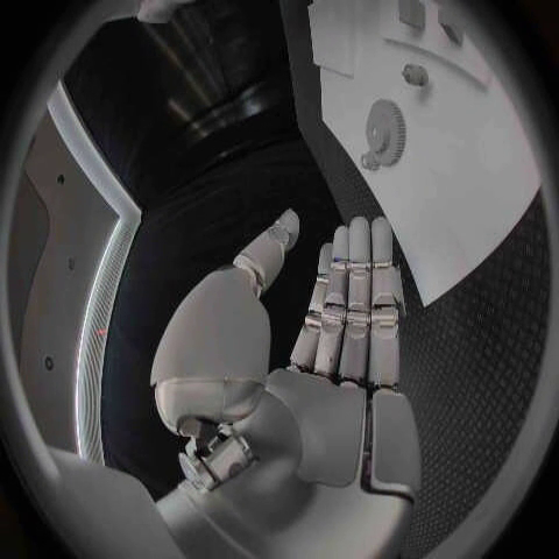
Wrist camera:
more distant of the spot at pixel (415, 297) / the spot at pixel (248, 212) = spot at pixel (248, 212)
depth of the spot at pixel (160, 185) (cm) = 123.4
the spot at pixel (207, 131) z distance from camera (cm) = 97.1
depth of the spot at pixel (318, 107) (cm) = 29.0
range the spot at pixel (248, 212) to the spot at pixel (318, 107) (cm) = 70.9
depth of the spot at pixel (242, 170) (cm) = 110.9
